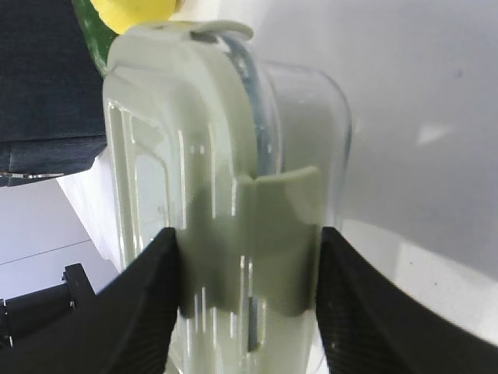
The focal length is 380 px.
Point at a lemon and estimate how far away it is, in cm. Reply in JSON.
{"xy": [120, 15], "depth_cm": 20.1}
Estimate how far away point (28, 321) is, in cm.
53.6
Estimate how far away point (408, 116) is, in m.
0.11
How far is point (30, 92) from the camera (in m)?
0.32
